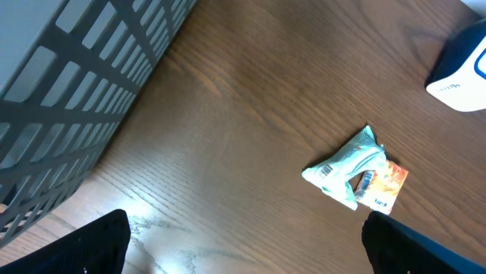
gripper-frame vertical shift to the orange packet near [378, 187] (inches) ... down: 6
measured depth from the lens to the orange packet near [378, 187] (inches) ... 14
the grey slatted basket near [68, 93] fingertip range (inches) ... 5
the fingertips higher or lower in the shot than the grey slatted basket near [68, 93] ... lower
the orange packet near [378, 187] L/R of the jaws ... right
